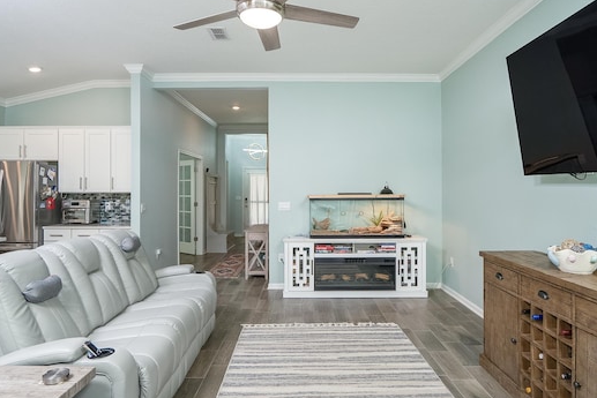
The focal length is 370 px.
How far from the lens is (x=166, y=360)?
84.7 inches

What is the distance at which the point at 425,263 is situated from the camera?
15.2ft

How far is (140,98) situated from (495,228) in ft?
14.1

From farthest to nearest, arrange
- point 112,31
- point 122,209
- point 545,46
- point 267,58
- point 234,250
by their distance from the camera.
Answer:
point 234,250, point 122,209, point 267,58, point 112,31, point 545,46

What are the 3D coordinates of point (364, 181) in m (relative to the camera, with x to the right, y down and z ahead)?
(0.90, -0.24, 5.02)

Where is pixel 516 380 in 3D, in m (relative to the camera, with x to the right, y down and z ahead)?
(1.39, 1.15, 2.37)

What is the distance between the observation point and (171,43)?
3834 mm

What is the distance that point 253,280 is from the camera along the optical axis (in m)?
5.56

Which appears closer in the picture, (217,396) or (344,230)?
(217,396)

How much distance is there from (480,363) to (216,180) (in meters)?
6.99

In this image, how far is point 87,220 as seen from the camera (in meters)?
5.23

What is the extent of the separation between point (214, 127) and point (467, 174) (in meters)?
5.89

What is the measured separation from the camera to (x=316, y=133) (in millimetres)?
5014

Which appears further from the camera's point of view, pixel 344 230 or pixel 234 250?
pixel 234 250

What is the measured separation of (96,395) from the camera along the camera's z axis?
1722 mm

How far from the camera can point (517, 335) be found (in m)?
2.36

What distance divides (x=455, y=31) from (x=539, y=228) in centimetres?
202

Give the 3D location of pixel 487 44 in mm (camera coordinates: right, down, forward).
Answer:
(1910, -1563, 3661)

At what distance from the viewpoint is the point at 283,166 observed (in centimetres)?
501

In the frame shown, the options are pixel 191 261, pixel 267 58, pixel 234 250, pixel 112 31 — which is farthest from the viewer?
pixel 234 250

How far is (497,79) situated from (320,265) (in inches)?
111

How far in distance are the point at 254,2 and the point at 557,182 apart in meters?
2.52

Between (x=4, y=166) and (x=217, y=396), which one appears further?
(x=4, y=166)
